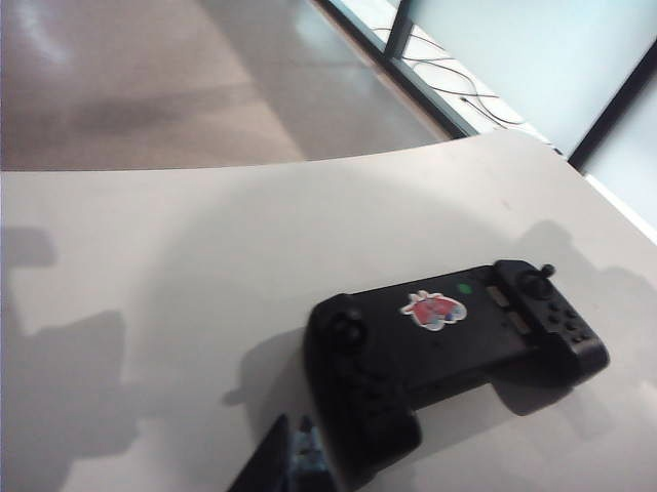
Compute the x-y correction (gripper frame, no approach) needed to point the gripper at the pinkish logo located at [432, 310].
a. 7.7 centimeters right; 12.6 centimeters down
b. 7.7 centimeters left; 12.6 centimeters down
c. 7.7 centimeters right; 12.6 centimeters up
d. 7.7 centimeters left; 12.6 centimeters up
a.
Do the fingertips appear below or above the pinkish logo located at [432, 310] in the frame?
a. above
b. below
b.
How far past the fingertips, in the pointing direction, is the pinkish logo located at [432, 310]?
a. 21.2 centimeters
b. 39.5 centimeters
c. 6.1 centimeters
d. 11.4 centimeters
a.
